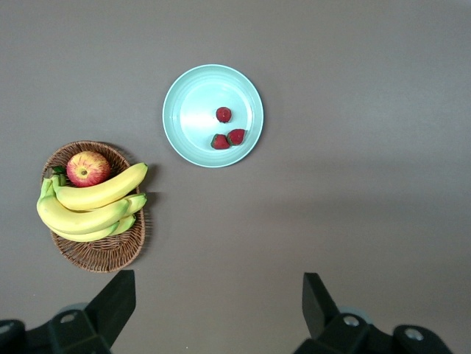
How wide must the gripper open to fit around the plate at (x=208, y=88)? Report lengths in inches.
I'd put it at 7.7 in.
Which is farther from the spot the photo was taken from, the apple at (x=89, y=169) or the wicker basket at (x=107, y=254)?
The wicker basket is further.
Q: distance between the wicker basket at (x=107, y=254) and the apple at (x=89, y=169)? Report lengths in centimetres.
approx 20.2 cm
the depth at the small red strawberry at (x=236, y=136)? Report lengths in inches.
Its depth is about 21.9 in.
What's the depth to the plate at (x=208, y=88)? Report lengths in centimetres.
It's about 56.7 cm away.
